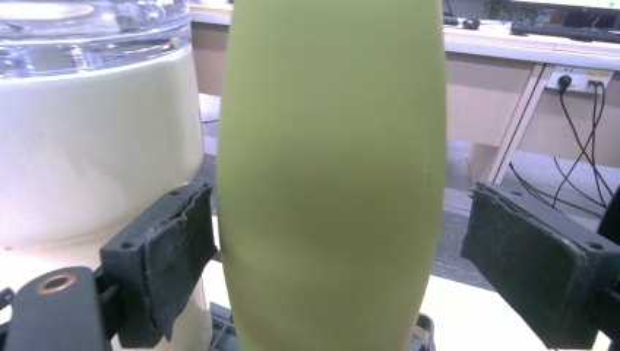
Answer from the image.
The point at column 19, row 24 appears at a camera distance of 0.074m.
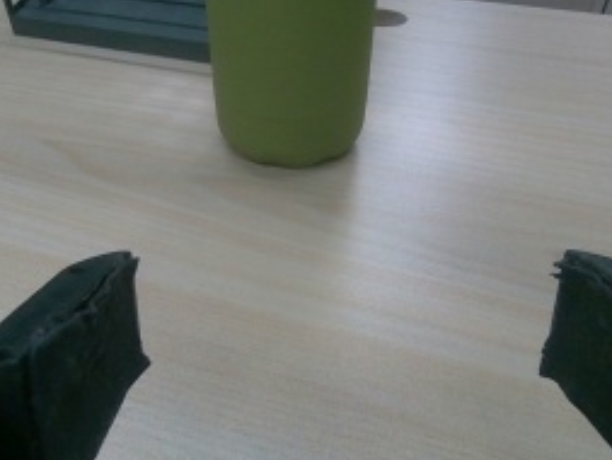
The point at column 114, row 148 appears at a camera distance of 0.246m.
